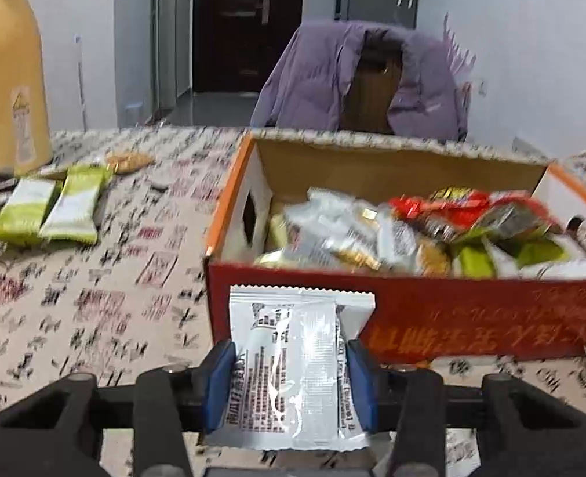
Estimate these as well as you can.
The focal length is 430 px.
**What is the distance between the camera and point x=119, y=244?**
Point x=119, y=244 lies at roughly 0.357 m from the camera.

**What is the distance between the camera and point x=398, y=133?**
Point x=398, y=133 lies at roughly 1.189 m from the camera.

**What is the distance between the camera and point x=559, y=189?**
Point x=559, y=189 lies at roughly 0.388 m from the camera.

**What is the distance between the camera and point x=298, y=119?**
Point x=298, y=119 lies at roughly 1.185 m from the camera.

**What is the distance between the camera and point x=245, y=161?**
Point x=245, y=161 lies at roughly 0.350 m from the camera.

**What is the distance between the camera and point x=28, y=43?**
Point x=28, y=43 lies at roughly 0.432 m from the camera.

